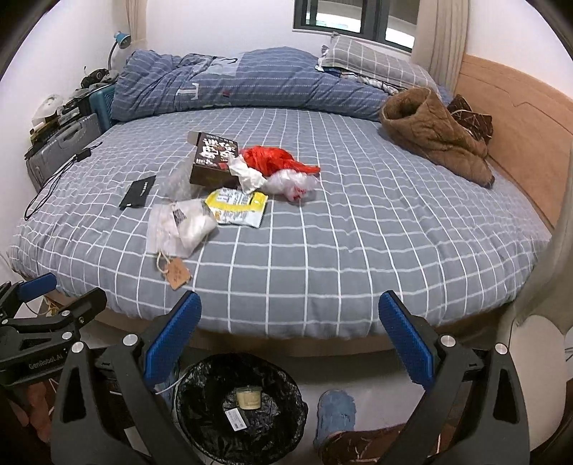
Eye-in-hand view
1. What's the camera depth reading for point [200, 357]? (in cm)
approx. 60.8 cm
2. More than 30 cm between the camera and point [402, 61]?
yep
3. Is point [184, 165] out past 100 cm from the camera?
nope
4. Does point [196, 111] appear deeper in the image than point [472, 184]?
yep
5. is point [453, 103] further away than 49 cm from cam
yep
